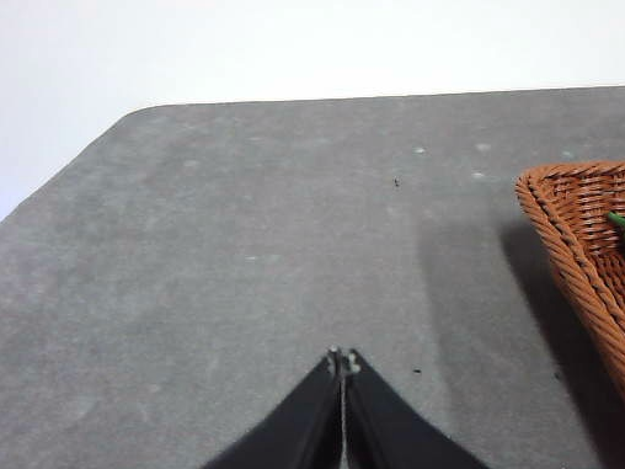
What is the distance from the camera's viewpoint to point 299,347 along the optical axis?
1.048ft

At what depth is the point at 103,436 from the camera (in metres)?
0.28

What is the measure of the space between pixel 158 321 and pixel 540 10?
0.59 m

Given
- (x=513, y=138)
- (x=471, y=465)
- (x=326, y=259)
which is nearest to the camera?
(x=471, y=465)

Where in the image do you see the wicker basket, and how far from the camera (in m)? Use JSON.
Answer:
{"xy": [592, 268], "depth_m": 0.261}

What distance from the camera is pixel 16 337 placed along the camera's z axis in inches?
13.72

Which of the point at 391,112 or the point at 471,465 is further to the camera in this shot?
the point at 391,112

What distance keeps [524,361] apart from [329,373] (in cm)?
21.6

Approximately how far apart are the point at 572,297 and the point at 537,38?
0.54 metres

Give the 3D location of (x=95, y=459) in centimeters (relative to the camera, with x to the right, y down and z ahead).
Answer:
(-10.1, 10.5, 26.3)

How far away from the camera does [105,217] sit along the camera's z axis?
486 mm

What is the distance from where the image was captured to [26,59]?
2.463 feet

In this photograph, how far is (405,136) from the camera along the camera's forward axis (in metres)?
0.61

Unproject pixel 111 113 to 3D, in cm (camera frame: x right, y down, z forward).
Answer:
(-26.9, -16.1, 77.6)

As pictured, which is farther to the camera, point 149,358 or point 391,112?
point 391,112

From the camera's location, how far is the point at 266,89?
2.442ft

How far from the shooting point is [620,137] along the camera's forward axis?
1.843ft

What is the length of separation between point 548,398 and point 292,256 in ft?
0.66
